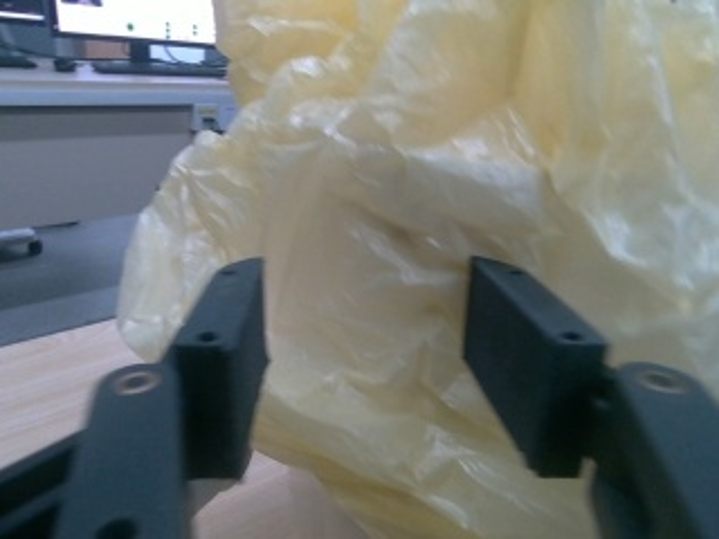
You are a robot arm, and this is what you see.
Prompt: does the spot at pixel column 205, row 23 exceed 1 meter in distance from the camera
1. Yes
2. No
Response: 1.

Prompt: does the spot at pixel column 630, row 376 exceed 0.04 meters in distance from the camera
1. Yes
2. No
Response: 1.

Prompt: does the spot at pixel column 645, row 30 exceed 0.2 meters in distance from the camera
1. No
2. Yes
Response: 1.

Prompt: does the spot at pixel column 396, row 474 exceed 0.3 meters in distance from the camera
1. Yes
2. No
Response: 2.

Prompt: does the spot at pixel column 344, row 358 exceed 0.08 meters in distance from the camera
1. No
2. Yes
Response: 2.

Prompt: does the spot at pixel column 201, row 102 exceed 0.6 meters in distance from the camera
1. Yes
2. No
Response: 1.

